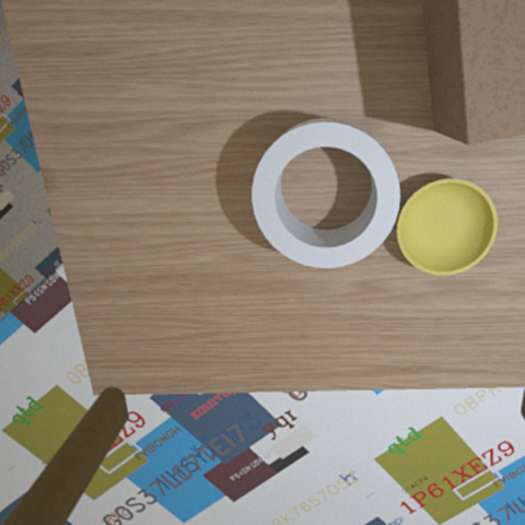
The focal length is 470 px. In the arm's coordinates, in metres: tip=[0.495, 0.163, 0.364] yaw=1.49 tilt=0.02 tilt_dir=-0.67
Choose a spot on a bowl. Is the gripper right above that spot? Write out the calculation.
Bowl: pixel (447, 226)
Where the gripper would land: (327, 187)
Error right in the picture: about 0.102 m
Error up in the picture: about -0.033 m
Picture right, in the arm's axes = (cos(yaw), sin(yaw)) = (cos(1.49), sin(1.49)) = (0.081, 0.997)
Picture up, in the arm's axes = (-sin(yaw), cos(yaw)) = (-0.997, 0.081)
Move = error right * picture right + error up * picture up = 0.102 * (0.081, 0.997) + (-0.033) * (-0.997, 0.081) = (0.041, 0.099) m
Goal = tip + move = (0.495, 0.163) + (0.041, 0.099) = (0.536, 0.262) m
Length of the move = sqrt(0.041^2 + 0.099^2) = 0.107 m
Lined up (within 0.02 m)? 0.107 >= 0.02, so no
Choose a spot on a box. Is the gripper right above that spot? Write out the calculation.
Box: pixel (509, 66)
Where the gripper would land: (327, 187)
Error right in the picture: about 0.104 m
Error up in the picture: about 0.090 m
Picture right, in the arm's axes = (cos(yaw), sin(yaw)) = (cos(1.49), sin(1.49)) = (0.081, 0.997)
Picture up, in the arm's axes = (-sin(yaw), cos(yaw)) = (-0.997, 0.081)
Move = error right * picture right + error up * picture up = 0.104 * (0.081, 0.997) + 0.090 * (-0.997, 0.081) = (-0.081, 0.111) m
Goal = tip + move = (0.495, 0.163) + (-0.081, 0.111) = (0.414, 0.274) m
Length of the move = sqrt((-0.081)^2 + 0.111^2) = 0.137 m
Lined up (within 0.02 m)? 0.137 >= 0.02, so no
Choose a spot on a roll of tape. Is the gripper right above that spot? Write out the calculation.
Roll of tape: pixel (316, 240)
Where the gripper would land: (327, 187)
Error right in the picture: about -0.009 m
Error up in the picture: about -0.036 m
Picture right, in the arm's axes = (cos(yaw), sin(yaw)) = (cos(1.49), sin(1.49)) = (0.081, 0.997)
Picture up, in the arm's axes = (-sin(yaw), cos(yaw)) = (-0.997, 0.081)
Move = error right * picture right + error up * picture up = -0.009 * (0.081, 0.997) + (-0.036) * (-0.997, 0.081) = (0.035, -0.012) m
Goal = tip + move = (0.495, 0.163) + (0.035, -0.012) = (0.530, 0.151) m
Length of the move = sqrt(0.035^2 + (-0.012)^2) = 0.037 m
Lined up (within 0.02 m)? 0.037 >= 0.02, so no
